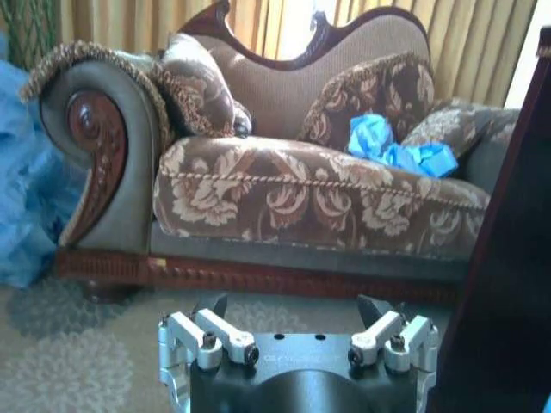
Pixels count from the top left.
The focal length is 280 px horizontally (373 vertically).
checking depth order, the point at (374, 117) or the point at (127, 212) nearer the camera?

The nearer one is the point at (127, 212).

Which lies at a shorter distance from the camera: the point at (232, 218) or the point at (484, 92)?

Looks like the point at (232, 218).

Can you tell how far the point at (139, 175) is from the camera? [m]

0.84 m or so.

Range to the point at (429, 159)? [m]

I'd say 1.21 m.

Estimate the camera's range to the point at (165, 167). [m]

The point at (165, 167) sits about 0.81 m away.

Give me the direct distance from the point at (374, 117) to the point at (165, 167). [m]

It's about 1.01 m.

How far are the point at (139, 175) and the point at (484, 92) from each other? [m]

3.34 m or so.

